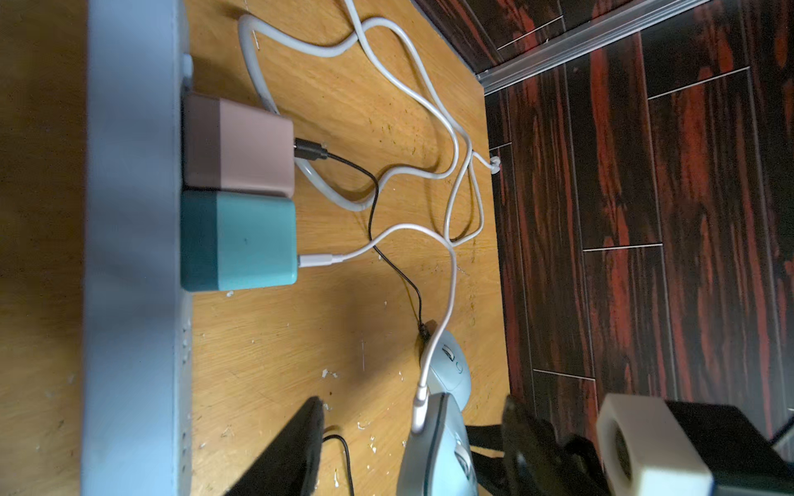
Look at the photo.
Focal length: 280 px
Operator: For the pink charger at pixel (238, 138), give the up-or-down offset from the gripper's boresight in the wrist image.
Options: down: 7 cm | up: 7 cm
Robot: up: 7 cm
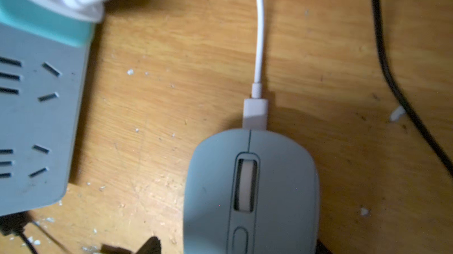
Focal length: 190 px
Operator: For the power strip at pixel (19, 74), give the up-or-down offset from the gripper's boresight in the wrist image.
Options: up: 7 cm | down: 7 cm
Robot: up: 7 cm
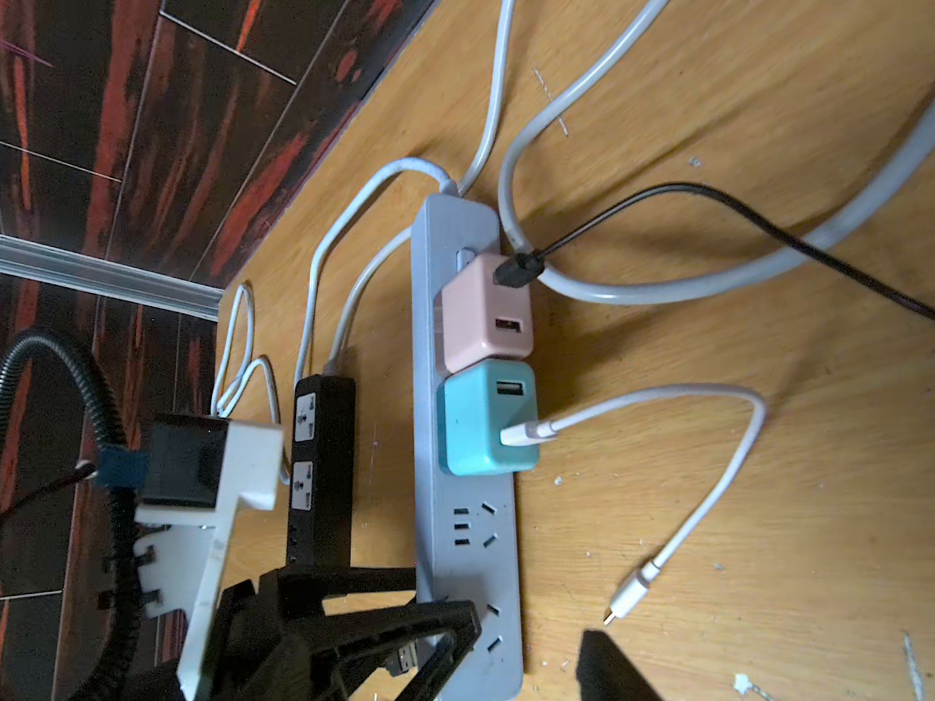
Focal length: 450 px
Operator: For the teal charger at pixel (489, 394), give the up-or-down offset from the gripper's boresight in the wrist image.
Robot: up: 1 cm
